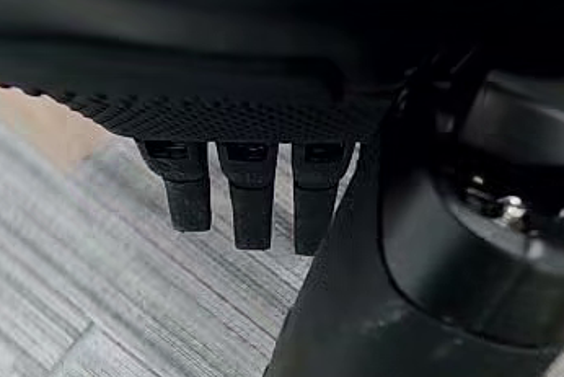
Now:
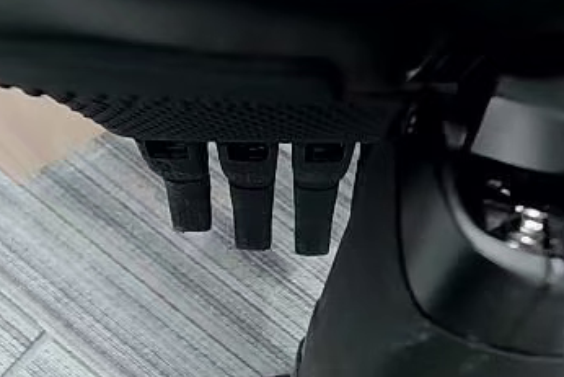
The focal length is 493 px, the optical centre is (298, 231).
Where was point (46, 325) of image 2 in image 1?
[94, 317]
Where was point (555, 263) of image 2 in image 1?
on the gripper
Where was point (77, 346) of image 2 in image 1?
[127, 338]
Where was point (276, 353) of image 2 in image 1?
hidden
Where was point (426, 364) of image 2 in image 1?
on the gripper
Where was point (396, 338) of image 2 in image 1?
on the gripper
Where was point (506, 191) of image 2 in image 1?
on the gripper
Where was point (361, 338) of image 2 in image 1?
on the gripper
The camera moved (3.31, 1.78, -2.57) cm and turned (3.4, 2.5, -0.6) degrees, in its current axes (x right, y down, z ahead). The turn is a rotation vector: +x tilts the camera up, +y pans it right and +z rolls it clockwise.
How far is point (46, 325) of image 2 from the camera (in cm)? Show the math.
In image 1: (94, 317)
Lens distortion: small
Without the rotation = (94, 317) rotated by (-3.4, -2.5, 0.6) degrees = (65, 347)
Parallax in y = 347 - 325 = 22 px
Pixels from centre = 347 - 231 = 116 px
Depth = (focal length * move down - pixels from centre * move ahead) / parallax = (493 * 1.78 - 116 * (-2.57)) / 22 = (877.54 - (-298.12)) / 22 = 1175.66 / 22 = 53.4 cm
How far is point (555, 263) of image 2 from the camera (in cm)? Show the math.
In image 1: it moves with the camera, so can't triangulate
Estimated depth: about 5.2 cm
